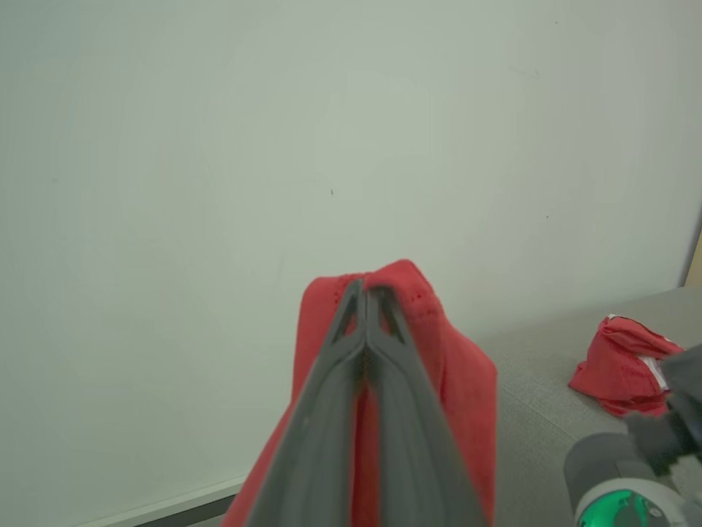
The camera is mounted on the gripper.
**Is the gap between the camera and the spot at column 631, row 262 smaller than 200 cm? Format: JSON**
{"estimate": true}

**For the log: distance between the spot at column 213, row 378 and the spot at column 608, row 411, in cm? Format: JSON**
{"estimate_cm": 59.8}

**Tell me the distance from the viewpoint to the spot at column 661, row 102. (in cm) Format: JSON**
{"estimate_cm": 88.5}

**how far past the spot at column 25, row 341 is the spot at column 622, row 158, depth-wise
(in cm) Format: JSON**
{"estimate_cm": 40.9}

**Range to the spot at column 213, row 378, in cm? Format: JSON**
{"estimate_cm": 59.1}

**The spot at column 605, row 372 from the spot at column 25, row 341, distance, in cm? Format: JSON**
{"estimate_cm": 78.7}

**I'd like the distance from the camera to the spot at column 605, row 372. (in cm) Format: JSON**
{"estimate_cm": 45.7}

